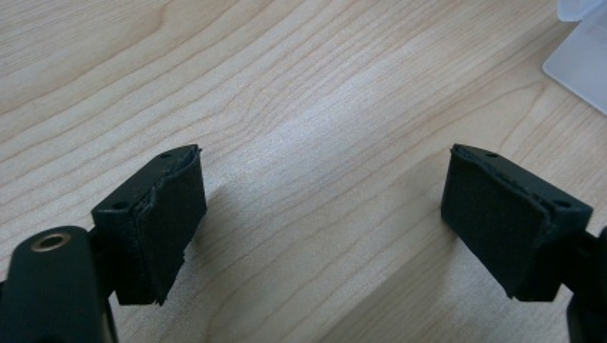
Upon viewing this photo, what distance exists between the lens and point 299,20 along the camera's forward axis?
13.6 cm

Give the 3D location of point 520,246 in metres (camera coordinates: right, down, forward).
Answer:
(0.043, 0.015, 0.062)

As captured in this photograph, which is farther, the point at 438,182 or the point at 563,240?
the point at 438,182

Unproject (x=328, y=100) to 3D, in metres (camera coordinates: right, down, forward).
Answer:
(0.010, -0.027, 0.120)

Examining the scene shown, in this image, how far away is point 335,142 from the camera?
4.44 inches

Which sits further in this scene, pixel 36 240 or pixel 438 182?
pixel 438 182

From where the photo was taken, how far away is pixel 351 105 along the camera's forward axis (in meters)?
0.12

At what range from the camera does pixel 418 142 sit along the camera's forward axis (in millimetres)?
113

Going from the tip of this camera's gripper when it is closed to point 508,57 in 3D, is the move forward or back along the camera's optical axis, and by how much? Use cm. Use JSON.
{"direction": "forward", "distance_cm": 1.9}

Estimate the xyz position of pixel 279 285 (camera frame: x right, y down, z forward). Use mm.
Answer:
(-7, 34, 93)

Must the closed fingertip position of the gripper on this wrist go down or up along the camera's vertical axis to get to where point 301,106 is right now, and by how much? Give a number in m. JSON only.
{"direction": "up", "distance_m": 0.027}

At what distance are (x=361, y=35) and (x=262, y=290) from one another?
0.360ft

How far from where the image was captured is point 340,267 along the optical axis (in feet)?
0.31

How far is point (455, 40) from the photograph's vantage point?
13.4cm

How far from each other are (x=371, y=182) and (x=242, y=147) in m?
0.05

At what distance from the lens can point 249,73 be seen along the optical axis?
4.89 inches

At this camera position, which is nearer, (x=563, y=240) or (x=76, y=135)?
(x=563, y=240)

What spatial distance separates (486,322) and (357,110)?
0.263 feet

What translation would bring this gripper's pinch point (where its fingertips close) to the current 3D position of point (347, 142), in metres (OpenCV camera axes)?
(0.006, -0.013, 0.001)

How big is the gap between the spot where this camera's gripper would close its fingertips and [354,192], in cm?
1.1

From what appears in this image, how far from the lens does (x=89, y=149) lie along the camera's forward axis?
10.9 centimetres

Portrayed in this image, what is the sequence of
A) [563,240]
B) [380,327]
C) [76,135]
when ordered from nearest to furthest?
[563,240], [380,327], [76,135]

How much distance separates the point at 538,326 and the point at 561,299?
0.034ft

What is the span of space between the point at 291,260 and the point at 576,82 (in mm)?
133

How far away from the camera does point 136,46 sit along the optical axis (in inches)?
5.07

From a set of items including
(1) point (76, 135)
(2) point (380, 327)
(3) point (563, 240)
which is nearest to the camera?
(3) point (563, 240)
